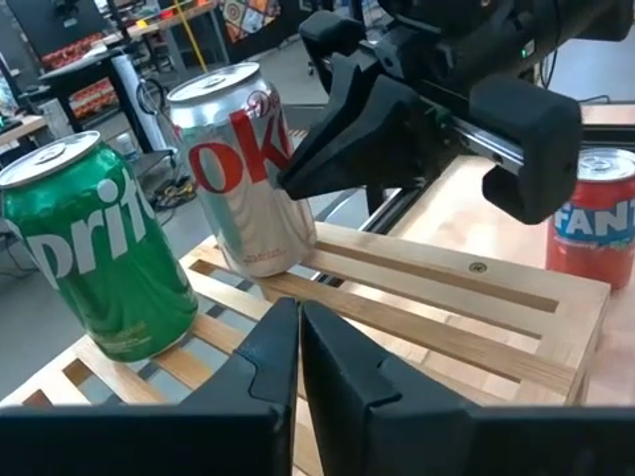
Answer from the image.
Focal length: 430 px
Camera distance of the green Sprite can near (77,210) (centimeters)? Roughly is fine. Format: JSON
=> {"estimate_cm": 19}
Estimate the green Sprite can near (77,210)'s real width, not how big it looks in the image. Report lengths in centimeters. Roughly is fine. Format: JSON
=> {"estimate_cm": 6}
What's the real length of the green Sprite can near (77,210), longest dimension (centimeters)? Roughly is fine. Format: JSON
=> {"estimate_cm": 12}
